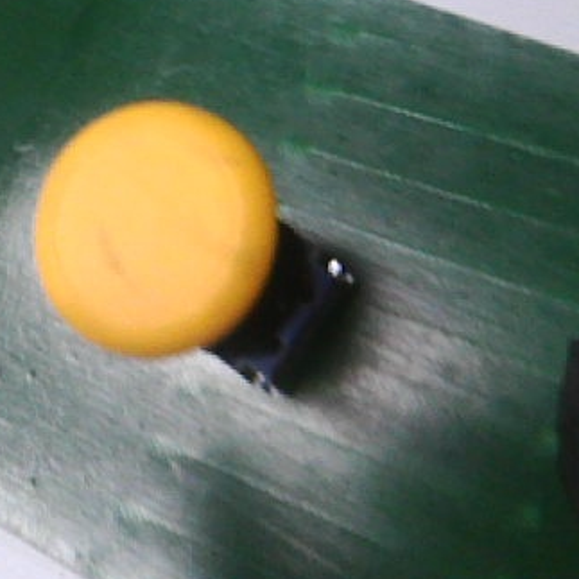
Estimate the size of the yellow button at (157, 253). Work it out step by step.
Physical span: about 3.9 cm
Endpoints: (157, 101), (157, 354)
Span in pixels = 354 - 101 = 253 px
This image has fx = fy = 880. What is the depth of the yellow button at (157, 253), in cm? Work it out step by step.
Distance from the camera = focal length * physical span / span in pixels = 880 * 3.9 / 253 = 13.6 cm
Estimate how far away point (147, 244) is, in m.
0.132
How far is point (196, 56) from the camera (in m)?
0.216
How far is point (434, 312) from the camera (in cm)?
18.9
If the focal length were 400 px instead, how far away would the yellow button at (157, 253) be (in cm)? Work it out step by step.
Distance from the camera = focal length * physical span / span in pixels = 400 * 3.9 / 253 = 6.2 cm
